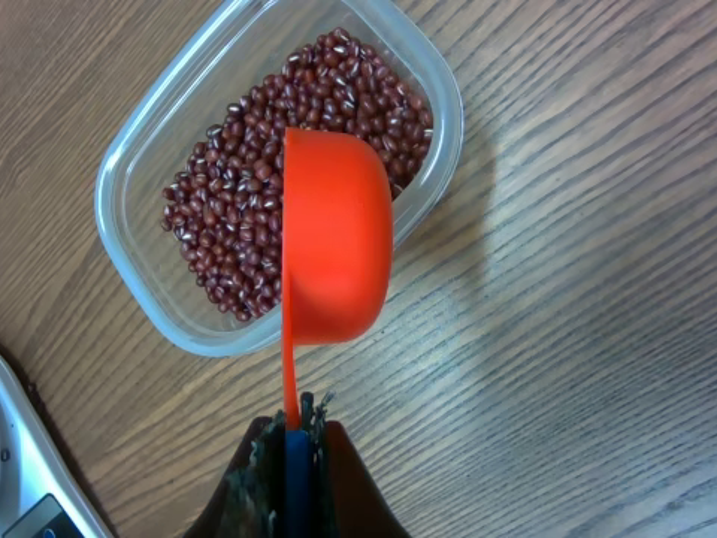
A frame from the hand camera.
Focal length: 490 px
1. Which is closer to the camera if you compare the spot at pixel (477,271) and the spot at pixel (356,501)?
In this photo, of the spot at pixel (477,271) and the spot at pixel (356,501), the one closer to the camera is the spot at pixel (356,501).
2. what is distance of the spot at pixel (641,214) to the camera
The estimated depth of the spot at pixel (641,214) from the camera is 21.6 centimetres.
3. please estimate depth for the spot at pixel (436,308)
Seen from the camera, the spot at pixel (436,308) lies at a depth of 24.4 centimetres.
